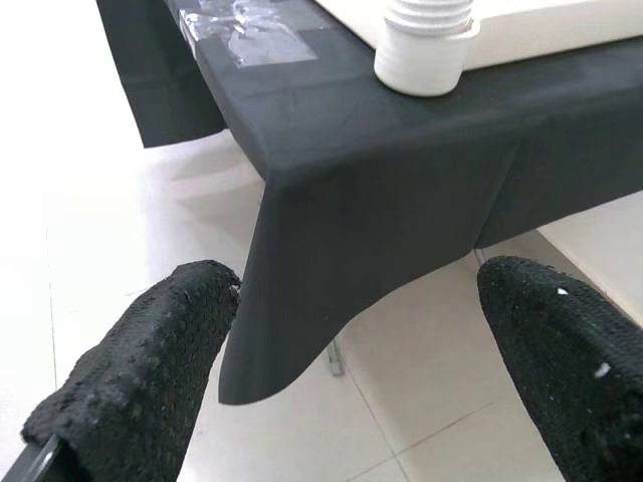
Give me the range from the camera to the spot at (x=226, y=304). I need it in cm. 9.7 centimetres
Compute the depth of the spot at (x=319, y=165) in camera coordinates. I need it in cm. 21.3 centimetres
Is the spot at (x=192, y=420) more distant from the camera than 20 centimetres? no
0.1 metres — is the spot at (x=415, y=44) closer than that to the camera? no
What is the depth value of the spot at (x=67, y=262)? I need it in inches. 39.1 inches
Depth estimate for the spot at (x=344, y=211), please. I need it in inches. 9.4 inches
